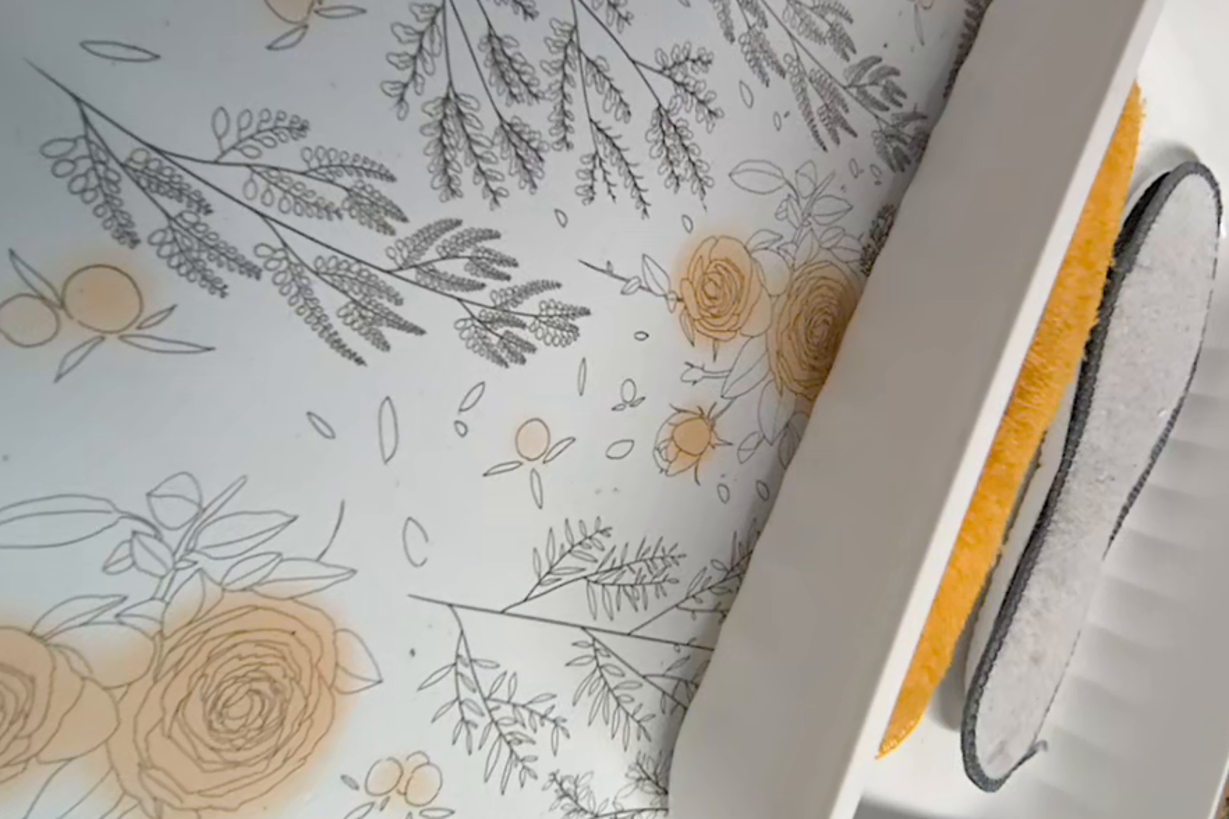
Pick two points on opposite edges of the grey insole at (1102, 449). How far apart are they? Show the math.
Physical size: about 25.3 cm
Edge pixels: (980, 786), (1205, 170)
Size in the image = sqrt((1205 - 980)^2 + (786 - 170)^2) = 656 px
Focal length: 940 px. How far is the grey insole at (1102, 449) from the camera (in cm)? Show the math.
Depth = focal length * physical size / size in the image = 940 * 25.3 / 656 = 36.3 cm
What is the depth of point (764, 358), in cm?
26.6
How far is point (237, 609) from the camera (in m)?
0.181
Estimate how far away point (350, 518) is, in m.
0.193
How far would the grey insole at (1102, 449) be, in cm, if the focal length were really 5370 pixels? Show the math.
Depth = focal length * physical size / size in the image = 5370 * 25.3 / 656 = 207.1 cm
